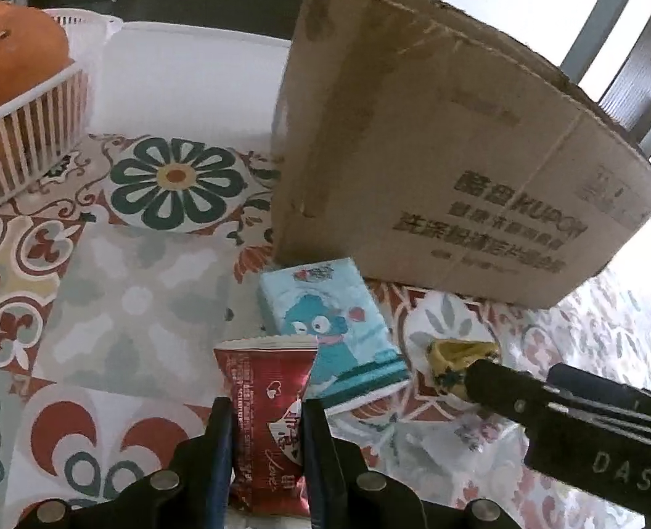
What's the distance to the surface at (521, 137) from the camera position? Roughly is fine.
0.14 m.
Which is further into the scene, the surface at (267, 508) or the surface at (83, 69)?
The surface at (83, 69).
Figure out whether the surface at (298, 166) or the surface at (510, 149) is nearer the camera.
The surface at (510, 149).
Work out how far the surface at (443, 277) is from the camera's viewpoint. Roughly is fine.
0.23 m.
the depth at the surface at (378, 295)? Roughly is fine.
0.23 m.
Measure how far the surface at (510, 149) and the surface at (267, 508) are from each other. Roughly is fine.
0.17 m.
Straight-line distance, the surface at (378, 295) to the surface at (83, 69)? Roughly is fine.
0.24 m.
